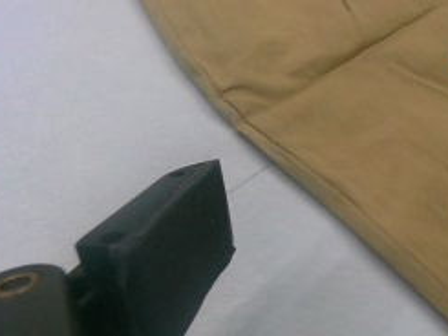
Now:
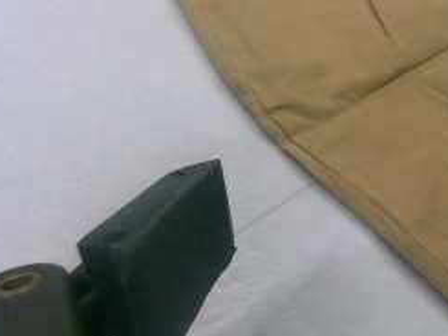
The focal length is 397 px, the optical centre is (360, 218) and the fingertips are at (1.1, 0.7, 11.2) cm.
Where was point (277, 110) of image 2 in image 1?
[231, 91]
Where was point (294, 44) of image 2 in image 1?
[249, 22]
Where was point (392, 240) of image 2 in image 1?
[350, 221]
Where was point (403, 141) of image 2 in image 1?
[363, 118]
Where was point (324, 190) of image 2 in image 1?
[280, 172]
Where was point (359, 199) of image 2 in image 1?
[315, 180]
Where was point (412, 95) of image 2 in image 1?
[374, 71]
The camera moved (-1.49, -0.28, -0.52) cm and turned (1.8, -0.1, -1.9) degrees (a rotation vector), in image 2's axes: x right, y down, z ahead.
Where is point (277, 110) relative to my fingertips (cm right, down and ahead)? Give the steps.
In image 1: (231, 91)
Lens distortion: small
With the camera's turn undone = (231, 91) rotated by (-1.8, 0.1, 1.9) degrees = (237, 101)
Disparity in x = 237 - 277 = -40 px
Pixels from centre = 237 - 360 = -123 px
Depth = (focal length × move right - pixels from centre × move ahead) / disparity = (397 × (-1.49) - (-123) × (-0.52)) / (-40) = (-591.53 - 63.96) / (-40) = -655.49 / (-40) = 16.4 cm
Right of the camera = (x - centre x) × depth / focal length = (277 - 360) × 16.4 / 397 = -3.4 cm
Down from the camera = (y - centre y) × depth / focal length = (110 - 218) × 16.4 / 397 = -4.5 cm
Offset = (right, down, depth) - fingertips = (-3.4, -4.5, 16.4) - (1.1, 0.7, 11.2) = (-4.5, -5.2, 5.2) cm
Between the fingers? no
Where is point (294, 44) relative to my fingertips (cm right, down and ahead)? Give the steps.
In image 1: (249, 22)
Lens distortion: small
With the camera's turn undone = (249, 22) rotated by (-1.8, 0.1, 1.9) degrees = (258, 34)
Disparity in x = 258 - 294 = -36 px
Pixels from centre = 258 - 360 = -102 px
Depth = (focal length × move right - pixels from centre × move ahead) / disparity = (397 × (-1.49) - (-102) × (-0.52)) / (-36) = (-591.53 - 53.04) / (-36) = -644.57 / (-36) = 17.9 cm
Right of the camera = (x - centre x) × depth / focal length = (294 - 360) × 17.9 / 397 = -3.0 cm
Down from the camera = (y - centre y) × depth / focal length = (44 - 218) × 17.9 / 397 = -7.8 cm
Offset = (right, down, depth) - fingertips = (-3.0, -7.8, 17.9) - (1.1, 0.7, 11.2) = (-4.1, -8.5, 6.7) cm
Between the fingers? no
